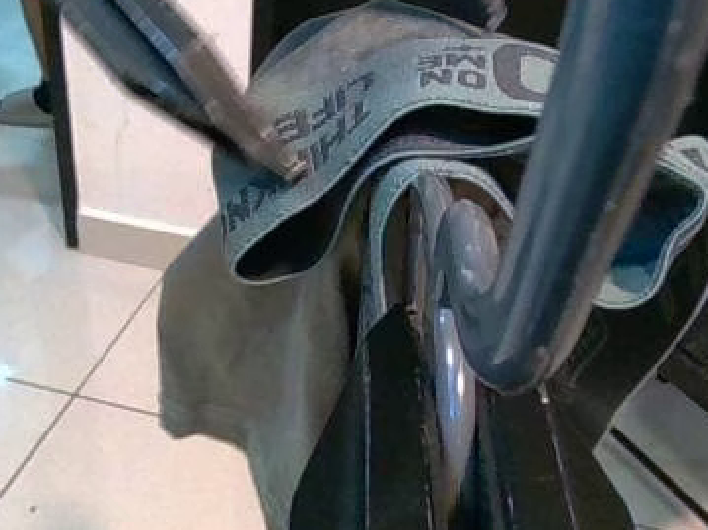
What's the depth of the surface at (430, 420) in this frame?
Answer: roughly 0.077 m
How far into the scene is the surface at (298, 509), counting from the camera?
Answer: roughly 0.074 m
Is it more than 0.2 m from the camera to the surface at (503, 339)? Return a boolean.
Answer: false
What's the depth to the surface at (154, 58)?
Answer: roughly 0.143 m
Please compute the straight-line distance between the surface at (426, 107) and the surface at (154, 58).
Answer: roughly 0.053 m
